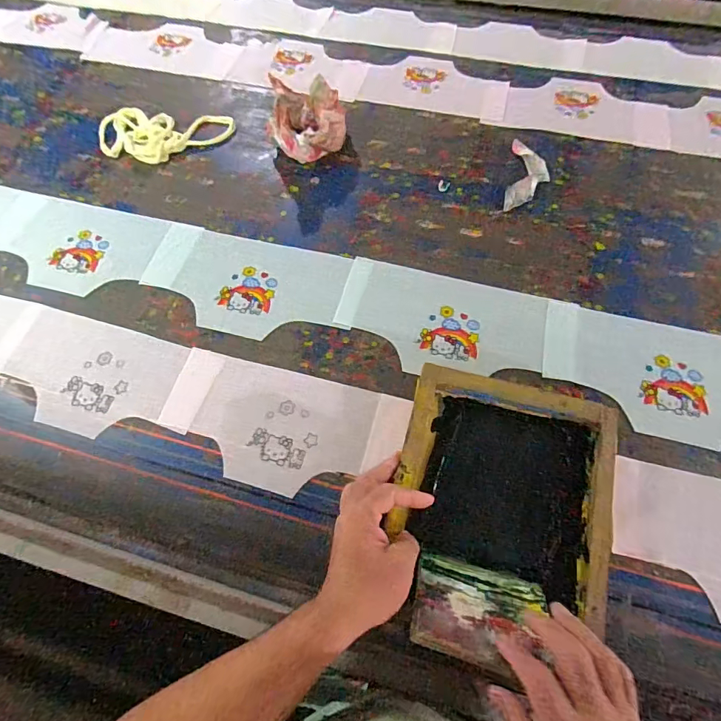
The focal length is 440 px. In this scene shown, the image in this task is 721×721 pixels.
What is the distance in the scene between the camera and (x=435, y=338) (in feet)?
1.95

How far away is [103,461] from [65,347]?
17.2 cm

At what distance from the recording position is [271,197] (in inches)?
28.39

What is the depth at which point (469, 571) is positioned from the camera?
1.472ft

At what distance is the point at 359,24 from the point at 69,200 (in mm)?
691

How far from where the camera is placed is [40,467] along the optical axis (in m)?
0.54

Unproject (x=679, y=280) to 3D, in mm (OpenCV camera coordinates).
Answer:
(457, -114, 630)

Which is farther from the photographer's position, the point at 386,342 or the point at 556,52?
the point at 556,52

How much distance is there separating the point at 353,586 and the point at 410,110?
0.80 metres

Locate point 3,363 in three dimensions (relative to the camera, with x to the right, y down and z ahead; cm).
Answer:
(-47.6, 0.4, 58.6)

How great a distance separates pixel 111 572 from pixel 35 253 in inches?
19.43

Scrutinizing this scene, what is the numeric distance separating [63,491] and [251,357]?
0.27 meters

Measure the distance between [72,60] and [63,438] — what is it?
81.1 cm

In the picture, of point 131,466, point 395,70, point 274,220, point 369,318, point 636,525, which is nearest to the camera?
point 636,525

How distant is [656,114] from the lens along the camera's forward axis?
785mm

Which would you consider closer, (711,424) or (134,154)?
(711,424)

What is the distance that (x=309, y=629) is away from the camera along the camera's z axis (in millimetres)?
365

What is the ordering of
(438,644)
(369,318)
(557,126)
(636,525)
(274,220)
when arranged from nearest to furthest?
(438,644)
(636,525)
(369,318)
(274,220)
(557,126)

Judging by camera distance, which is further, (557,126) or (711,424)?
(557,126)

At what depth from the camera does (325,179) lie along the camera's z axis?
73.6cm

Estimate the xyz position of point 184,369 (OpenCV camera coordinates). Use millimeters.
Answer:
(-233, 12, 582)

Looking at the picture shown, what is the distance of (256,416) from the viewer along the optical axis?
547 millimetres

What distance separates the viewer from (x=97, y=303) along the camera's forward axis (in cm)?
63.0
